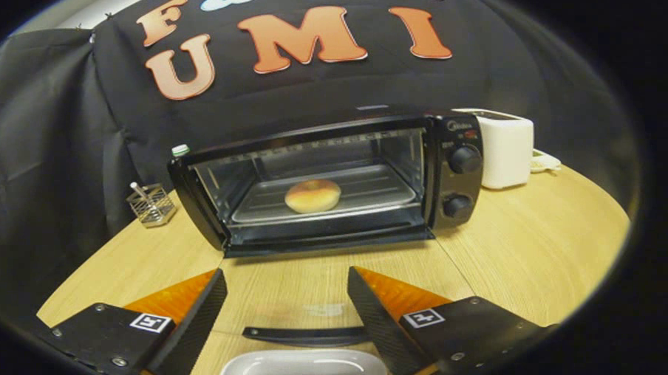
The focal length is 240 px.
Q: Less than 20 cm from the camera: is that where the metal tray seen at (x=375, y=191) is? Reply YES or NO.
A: NO
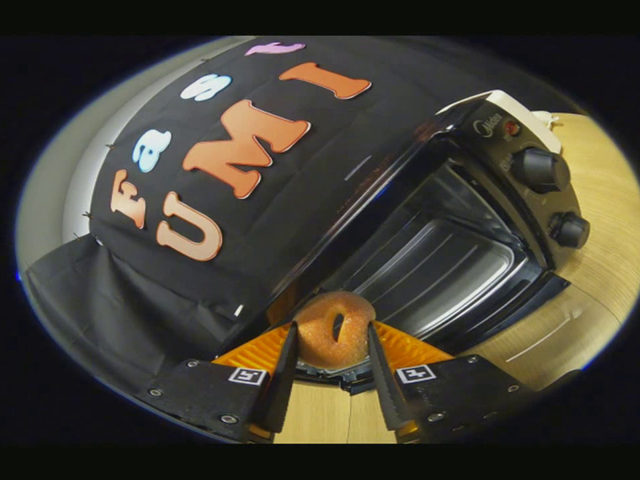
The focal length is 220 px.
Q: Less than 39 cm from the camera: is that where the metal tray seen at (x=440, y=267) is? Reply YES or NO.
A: YES
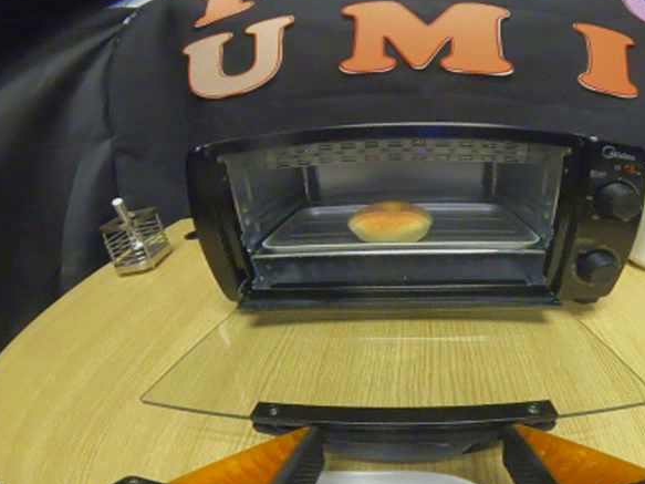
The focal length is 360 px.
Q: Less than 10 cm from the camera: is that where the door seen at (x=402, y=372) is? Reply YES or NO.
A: NO
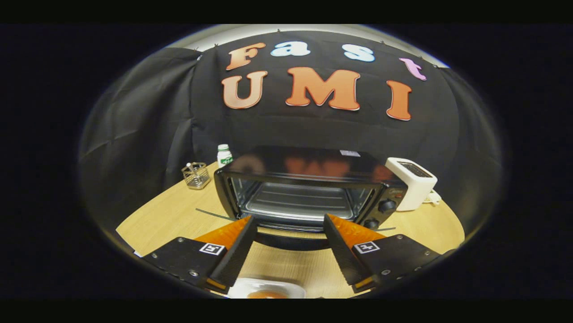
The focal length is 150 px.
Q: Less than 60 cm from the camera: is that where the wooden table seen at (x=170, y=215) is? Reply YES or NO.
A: YES
